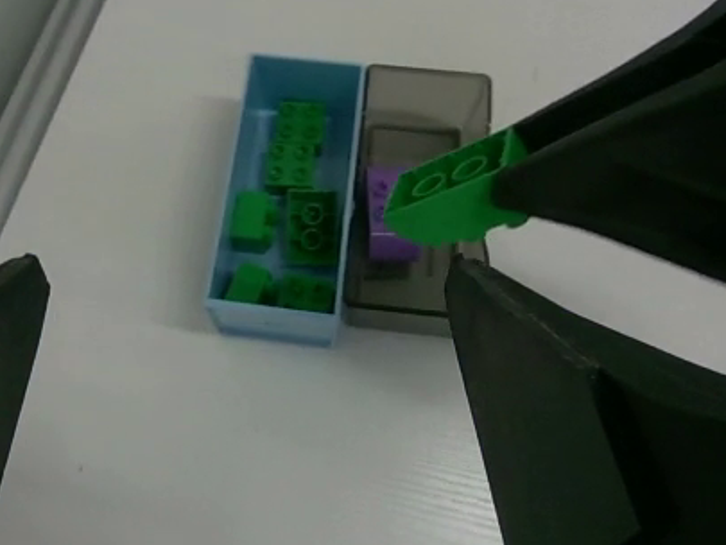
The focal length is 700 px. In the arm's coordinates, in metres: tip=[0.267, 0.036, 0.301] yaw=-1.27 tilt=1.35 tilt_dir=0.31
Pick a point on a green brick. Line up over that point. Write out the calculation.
Green brick: at (311, 230)
Spot straight below the gripper: (272, 445)
Error right in the picture: about 0.026 m
Error up in the picture: about 0.125 m
Picture right, in the arm's axes = (cos(yaw), sin(yaw)) = (cos(-1.27), sin(-1.27)) = (0.296, -0.955)
Picture up, in the arm's axes = (-sin(yaw), cos(yaw)) = (0.955, 0.296)
Move = error right * picture right + error up * picture up = 0.026 * (0.296, -0.955) + 0.125 * (0.955, 0.296) = (0.127, 0.012) m
Goal = tip + move = (0.267, 0.036) + (0.127, 0.012) = (0.394, 0.048) m
Distance to move = sqrt(0.127^2 + 0.012^2) = 0.128 m
Lined up before the move (within 0.02 m)? 0.128 >= 0.02, so no
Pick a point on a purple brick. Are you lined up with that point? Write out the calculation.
Purple brick: at (386, 248)
Spot straight below the gripper: (272, 445)
Error right in the picture: about 0.072 m
Error up in the picture: about 0.110 m
Picture right, in the arm's axes = (cos(yaw), sin(yaw)) = (cos(-1.27), sin(-1.27)) = (0.296, -0.955)
Picture up, in the arm's axes = (-sin(yaw), cos(yaw)) = (0.955, 0.296)
Move = error right * picture right + error up * picture up = 0.072 * (0.296, -0.955) + 0.110 * (0.955, 0.296) = (0.126, -0.036) m
Goal = tip + move = (0.267, 0.036) + (0.126, -0.036) = (0.393, 0.000) m
Distance to move = sqrt(0.126^2 + (-0.036)^2) = 0.131 m
Lined up (within 0.02 m)? 0.131 >= 0.02, so no
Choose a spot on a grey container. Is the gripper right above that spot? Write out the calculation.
Grey container: at (422, 113)
Spot straight below the gripper: (272, 445)
Error right in the picture: about 0.106 m
Error up in the picture: about 0.214 m
Picture right, in the arm's axes = (cos(yaw), sin(yaw)) = (cos(-1.27), sin(-1.27)) = (0.296, -0.955)
Picture up, in the arm's axes = (-sin(yaw), cos(yaw)) = (0.955, 0.296)
Move = error right * picture right + error up * picture up = 0.106 * (0.296, -0.955) + 0.214 * (0.955, 0.296) = (0.236, -0.038) m
Goal = tip + move = (0.267, 0.036) + (0.236, -0.038) = (0.503, -0.002) m
Distance to move = sqrt(0.236^2 + (-0.038)^2) = 0.239 m
Lined up (within 0.02 m)? 0.239 >= 0.02, so no
